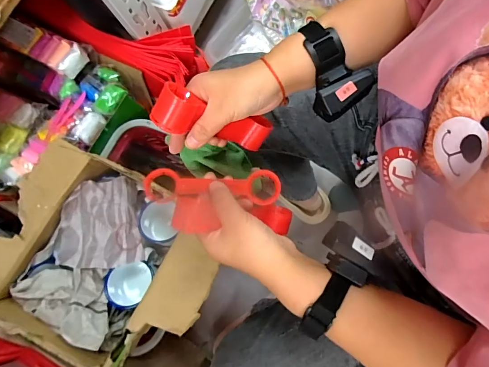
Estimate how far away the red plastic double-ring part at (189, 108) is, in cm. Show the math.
Opposite edges: (156, 101), (262, 144)
True size ≈ 12.7 cm
Size in pixels = sqrt((262 - 156)^2 + (144 - 101)^2) = 114 px
Focal length ≈ 340 px
Distance from the camera = focal length * true size / size in pixels = 340 * 12.7 / 114 = 37.9 cm
